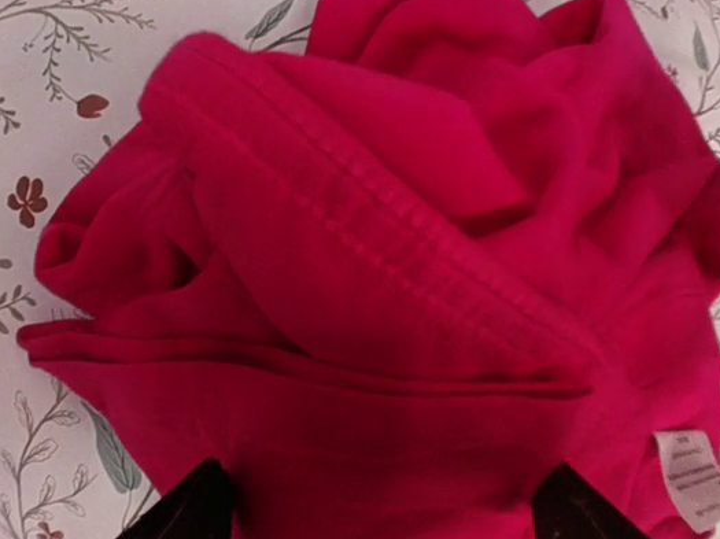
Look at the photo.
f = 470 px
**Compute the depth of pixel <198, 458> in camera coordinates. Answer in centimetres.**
It's 9.8cm away.

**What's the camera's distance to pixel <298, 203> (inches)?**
Estimated at 2.4in.

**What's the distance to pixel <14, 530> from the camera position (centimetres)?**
12.9cm.

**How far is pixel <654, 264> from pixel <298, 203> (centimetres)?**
About 9.7cm.

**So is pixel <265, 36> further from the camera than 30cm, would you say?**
No.

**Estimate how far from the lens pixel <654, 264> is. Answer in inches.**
I'd estimate 4.2in.

